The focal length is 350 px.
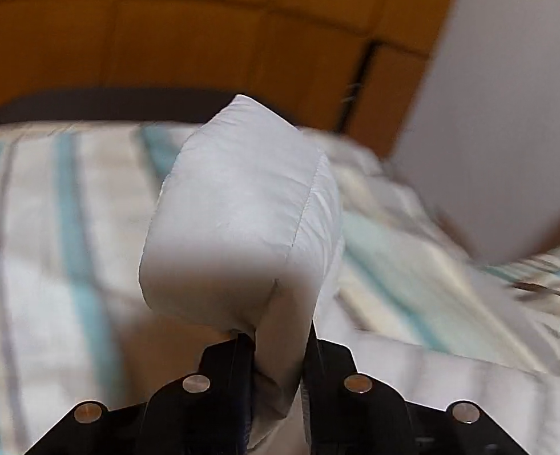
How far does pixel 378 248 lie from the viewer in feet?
1.12

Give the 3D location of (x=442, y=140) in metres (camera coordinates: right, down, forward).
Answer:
(0.659, -0.353, 1.294)

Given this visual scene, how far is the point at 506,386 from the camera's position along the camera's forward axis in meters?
0.19

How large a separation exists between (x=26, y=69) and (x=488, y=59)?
1.47m

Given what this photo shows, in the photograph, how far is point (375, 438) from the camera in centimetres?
5.5

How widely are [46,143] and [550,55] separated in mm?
1383

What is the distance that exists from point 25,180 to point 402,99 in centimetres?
135.0

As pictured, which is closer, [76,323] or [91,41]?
[76,323]

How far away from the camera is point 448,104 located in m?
1.24

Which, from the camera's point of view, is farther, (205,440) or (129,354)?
(129,354)

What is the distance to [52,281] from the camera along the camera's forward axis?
222mm

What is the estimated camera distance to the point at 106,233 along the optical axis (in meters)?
0.27

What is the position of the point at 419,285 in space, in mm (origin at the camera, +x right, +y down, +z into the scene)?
(134, 56, 315)

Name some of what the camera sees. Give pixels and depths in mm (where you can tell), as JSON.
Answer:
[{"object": "jacket", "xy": [242, 226]}, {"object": "bedspread", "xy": [19, 261], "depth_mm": 223}]

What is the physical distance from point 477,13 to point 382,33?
1.462 feet

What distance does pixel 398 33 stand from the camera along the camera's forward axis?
106.2 cm

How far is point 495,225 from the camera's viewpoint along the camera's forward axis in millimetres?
1125

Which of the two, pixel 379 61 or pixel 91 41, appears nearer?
pixel 91 41
